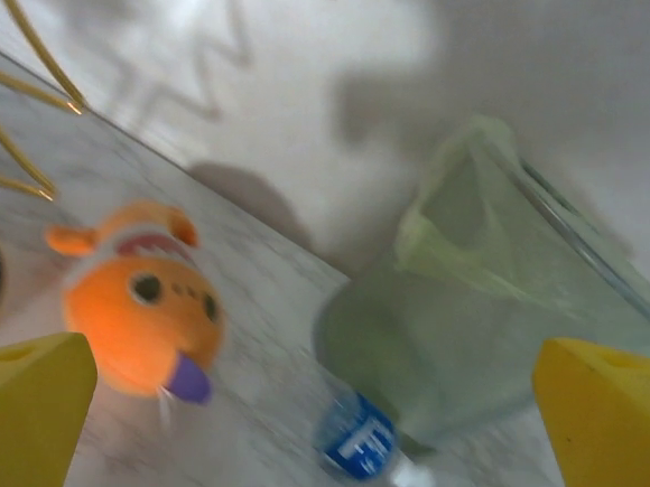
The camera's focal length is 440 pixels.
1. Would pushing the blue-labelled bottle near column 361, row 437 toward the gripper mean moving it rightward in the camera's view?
no
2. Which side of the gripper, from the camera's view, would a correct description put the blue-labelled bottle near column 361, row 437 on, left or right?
right
